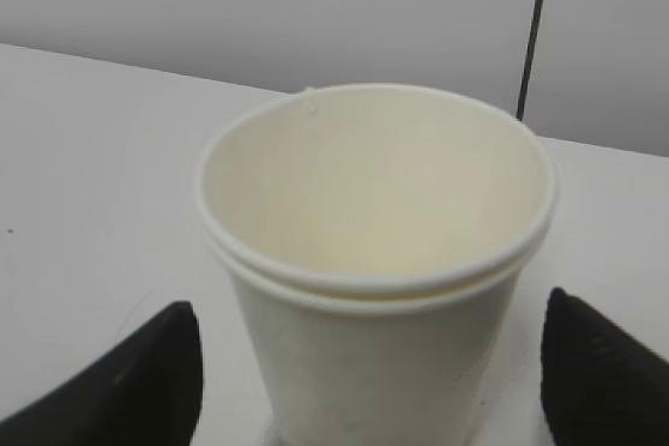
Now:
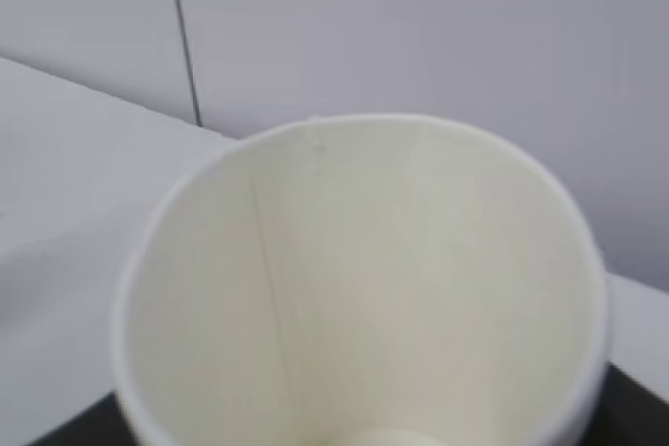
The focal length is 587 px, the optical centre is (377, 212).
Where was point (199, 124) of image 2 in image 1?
out of view
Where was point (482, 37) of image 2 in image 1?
out of view
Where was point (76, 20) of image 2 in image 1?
out of view
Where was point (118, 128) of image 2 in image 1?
out of view
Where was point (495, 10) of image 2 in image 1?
out of view
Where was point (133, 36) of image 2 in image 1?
out of view
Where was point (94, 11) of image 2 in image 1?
out of view
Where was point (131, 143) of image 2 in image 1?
out of view
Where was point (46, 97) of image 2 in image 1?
out of view
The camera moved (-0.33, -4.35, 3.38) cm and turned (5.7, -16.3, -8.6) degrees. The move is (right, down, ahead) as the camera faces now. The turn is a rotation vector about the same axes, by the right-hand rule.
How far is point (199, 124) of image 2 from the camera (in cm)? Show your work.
In image 1: out of view, so can't triangulate
Depth: about 48.4 cm
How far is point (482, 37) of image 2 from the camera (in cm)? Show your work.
In image 1: out of view, so can't triangulate
Depth: about 31.3 cm
